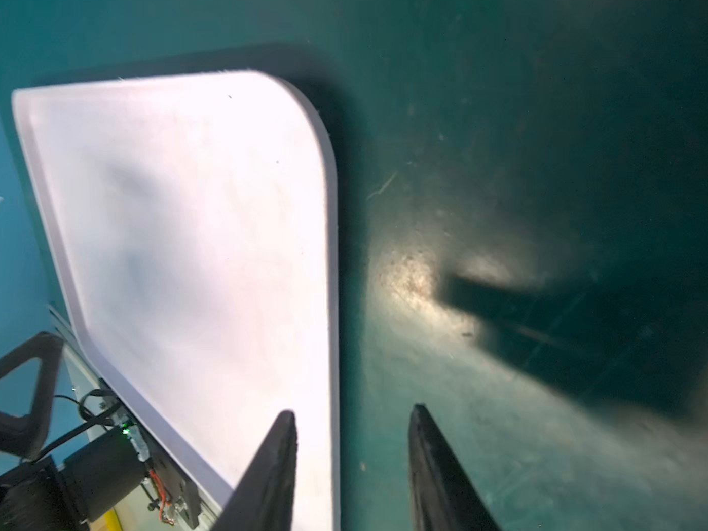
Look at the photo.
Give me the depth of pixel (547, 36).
approx. 7 centimetres
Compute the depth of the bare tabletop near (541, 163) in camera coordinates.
approx. 8 centimetres
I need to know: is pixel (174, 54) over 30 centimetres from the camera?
nope
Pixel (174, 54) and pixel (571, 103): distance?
approx. 16 centimetres
